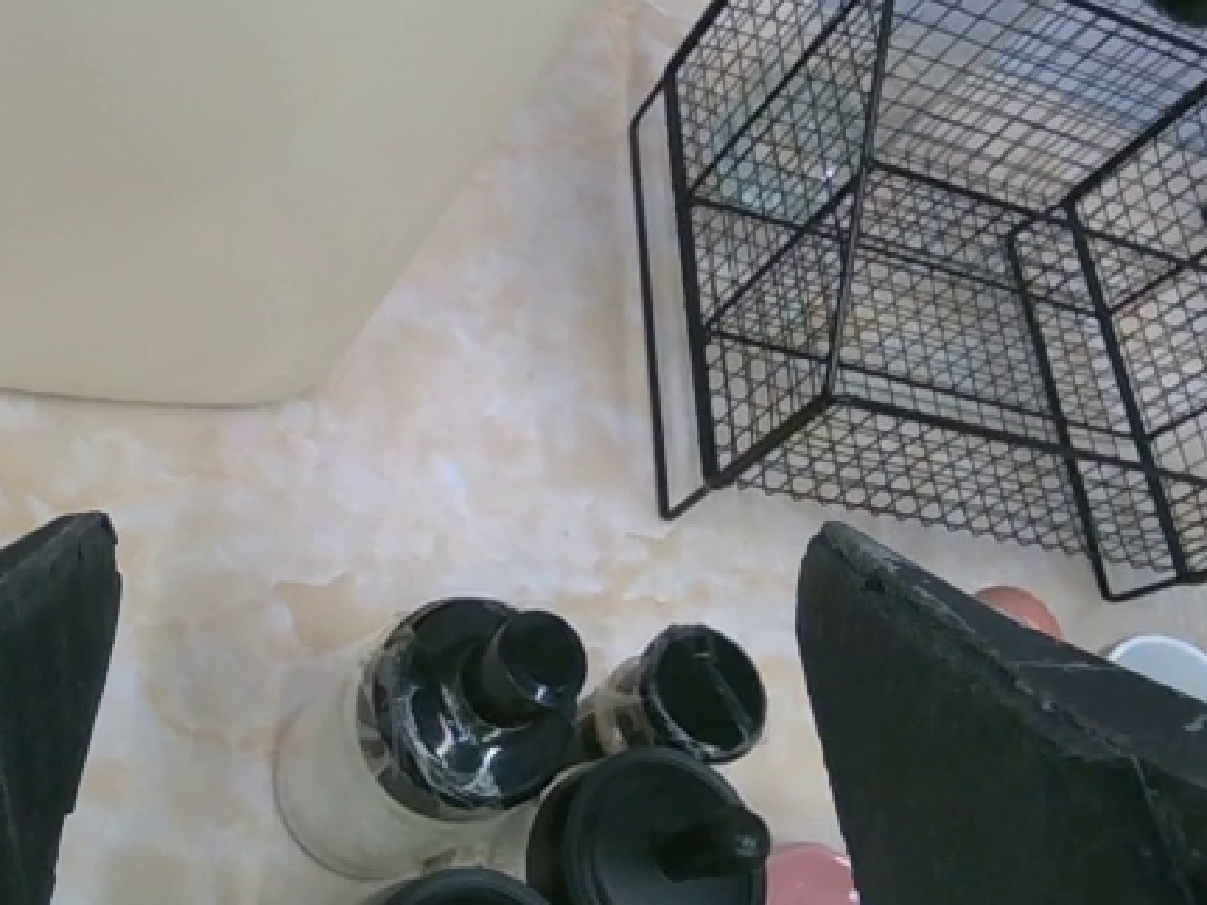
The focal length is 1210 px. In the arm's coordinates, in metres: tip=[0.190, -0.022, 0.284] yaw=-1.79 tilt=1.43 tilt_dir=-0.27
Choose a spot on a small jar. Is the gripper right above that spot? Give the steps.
Small jar: pixel (429, 743)
Spot straight below the gripper: (130, 901)
Gap right in the picture: about 0.058 m
Gap up in the picture: about 0.026 m
Picture right, in the arm's axes = (cos(yaw), sin(yaw)) = (cos(-1.79), sin(-1.79)) = (-0.217, -0.976)
Picture up, in the arm's axes = (-sin(yaw), cos(yaw)) = (0.976, -0.217)
Move = gap right * picture right + gap up * picture up = 0.058 * (-0.217, -0.976) + 0.026 * (0.976, -0.217) = (0.013, -0.062) m
New position = tip + move = (0.190, -0.022) + (0.013, -0.062) = (0.203, -0.084) m
Distance to move = sqrt(0.013^2 + (-0.062)^2) = 0.063 m
Lined up (within 0.02 m)? 0.063 >= 0.02, so no
